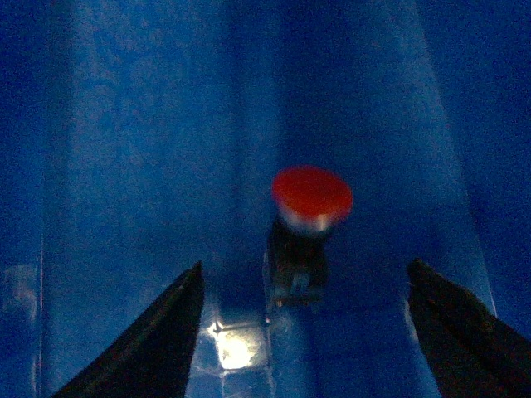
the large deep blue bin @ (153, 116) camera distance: 25.5 cm.
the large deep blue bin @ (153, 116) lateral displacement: Left by 9.7 cm.
